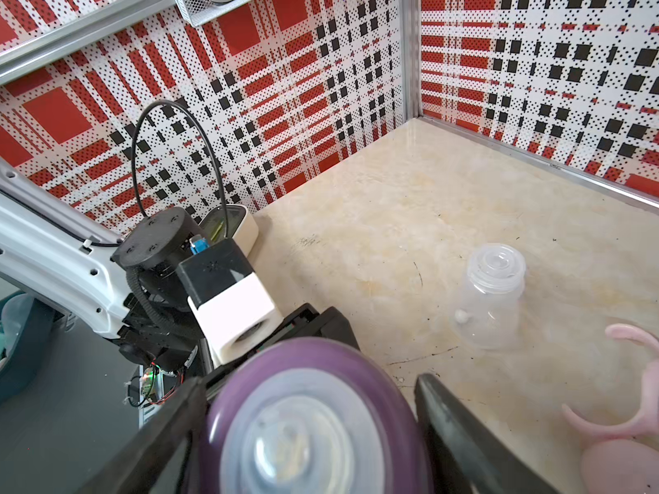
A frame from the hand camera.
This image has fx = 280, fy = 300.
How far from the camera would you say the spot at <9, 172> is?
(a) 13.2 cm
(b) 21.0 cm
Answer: (b) 21.0 cm
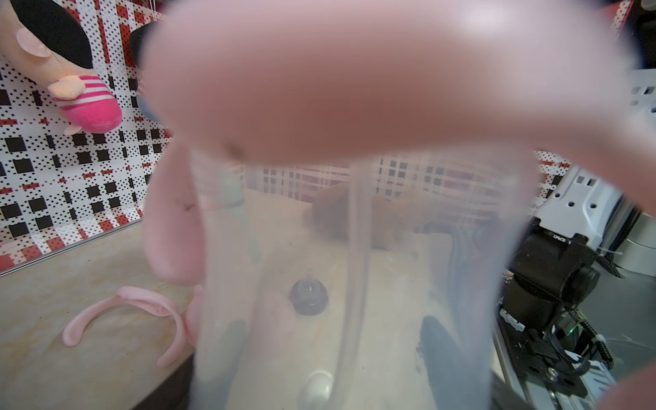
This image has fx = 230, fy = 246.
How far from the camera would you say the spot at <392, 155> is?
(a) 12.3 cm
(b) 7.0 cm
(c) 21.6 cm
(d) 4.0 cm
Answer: (a) 12.3 cm
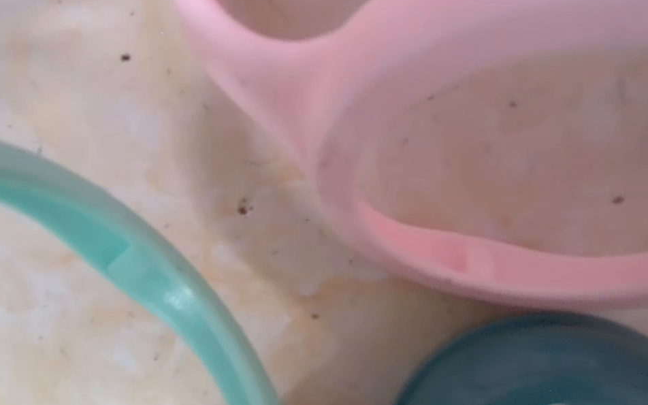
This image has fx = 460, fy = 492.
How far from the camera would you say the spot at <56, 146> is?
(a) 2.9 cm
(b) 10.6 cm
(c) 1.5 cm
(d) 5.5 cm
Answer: (b) 10.6 cm
